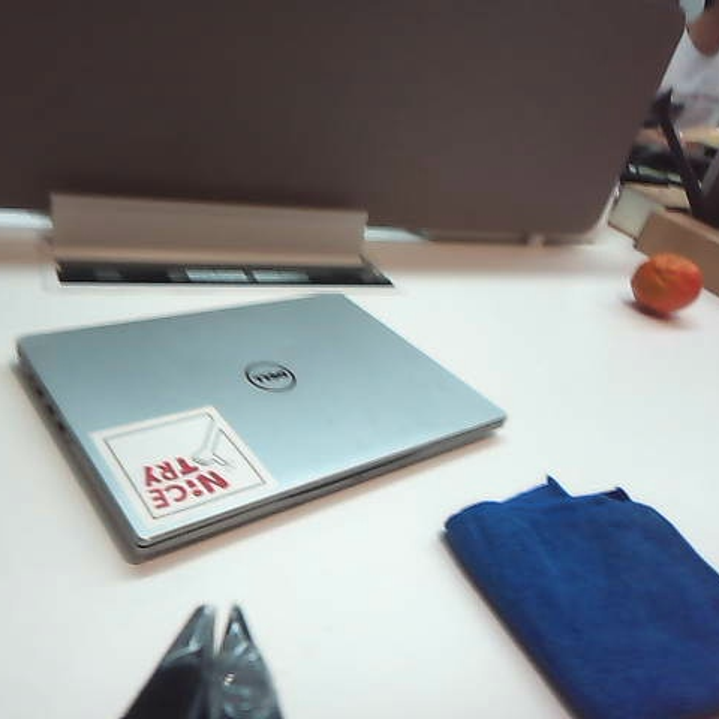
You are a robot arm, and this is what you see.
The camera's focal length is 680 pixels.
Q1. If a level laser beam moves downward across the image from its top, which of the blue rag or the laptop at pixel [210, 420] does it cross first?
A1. the laptop

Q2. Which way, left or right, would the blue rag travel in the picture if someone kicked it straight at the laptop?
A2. left

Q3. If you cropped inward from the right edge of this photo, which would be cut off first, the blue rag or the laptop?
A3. the blue rag

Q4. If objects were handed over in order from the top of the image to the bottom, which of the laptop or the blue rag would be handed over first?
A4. the laptop

